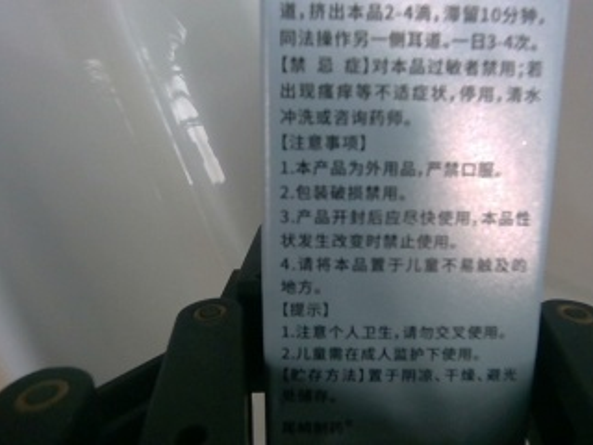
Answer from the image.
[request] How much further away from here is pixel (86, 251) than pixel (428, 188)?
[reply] Approximately 158 mm.
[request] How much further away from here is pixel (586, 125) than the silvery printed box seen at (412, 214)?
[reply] Approximately 139 mm.
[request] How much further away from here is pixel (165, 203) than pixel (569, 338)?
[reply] Approximately 151 mm.
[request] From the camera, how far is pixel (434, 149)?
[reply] Approximately 60 mm.
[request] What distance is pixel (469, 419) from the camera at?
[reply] Approximately 66 mm.
